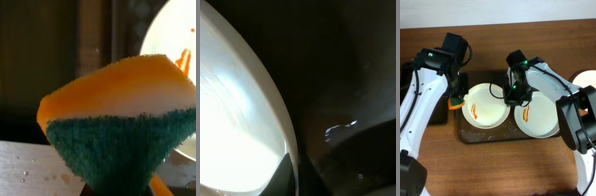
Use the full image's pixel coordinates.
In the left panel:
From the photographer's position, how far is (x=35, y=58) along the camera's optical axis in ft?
0.881

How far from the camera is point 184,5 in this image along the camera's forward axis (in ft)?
0.740

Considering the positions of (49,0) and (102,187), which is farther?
(49,0)

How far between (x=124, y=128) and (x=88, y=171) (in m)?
0.016

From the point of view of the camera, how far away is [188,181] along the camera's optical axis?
28.7cm

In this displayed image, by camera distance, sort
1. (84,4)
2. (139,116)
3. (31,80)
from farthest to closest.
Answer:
(31,80)
(84,4)
(139,116)

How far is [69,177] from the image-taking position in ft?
1.016

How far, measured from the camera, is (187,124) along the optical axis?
0.068 meters

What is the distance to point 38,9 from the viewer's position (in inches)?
9.95

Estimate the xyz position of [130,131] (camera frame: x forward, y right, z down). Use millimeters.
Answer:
(66, 8, 8)

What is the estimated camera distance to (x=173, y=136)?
6.8 centimetres

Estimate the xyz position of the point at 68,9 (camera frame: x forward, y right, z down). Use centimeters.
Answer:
(24.8, -2.8, -8.5)

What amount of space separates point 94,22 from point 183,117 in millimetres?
199

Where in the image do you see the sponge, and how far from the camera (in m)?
[124,126], 0.066 m

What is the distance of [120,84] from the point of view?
0.240 ft

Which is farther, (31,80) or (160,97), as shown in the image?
(31,80)

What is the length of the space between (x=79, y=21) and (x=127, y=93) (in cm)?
19.5
